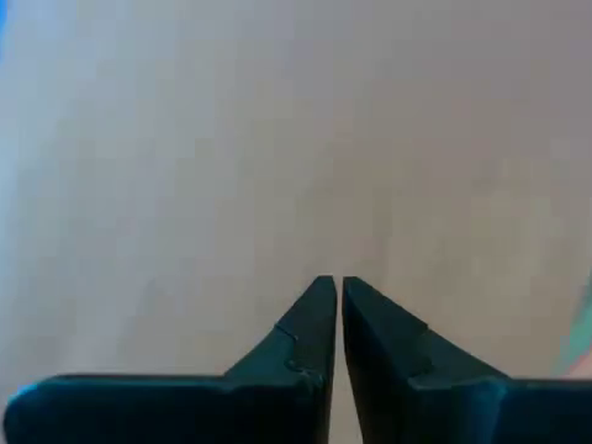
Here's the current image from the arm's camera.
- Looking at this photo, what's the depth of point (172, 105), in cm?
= 15.0
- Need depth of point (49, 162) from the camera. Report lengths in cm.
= 14.7
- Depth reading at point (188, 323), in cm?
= 15.2
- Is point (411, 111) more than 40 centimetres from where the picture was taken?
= no
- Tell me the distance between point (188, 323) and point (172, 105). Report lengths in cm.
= 8.3
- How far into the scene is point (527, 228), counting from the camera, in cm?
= 16.2
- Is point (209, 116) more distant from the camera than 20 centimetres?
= no
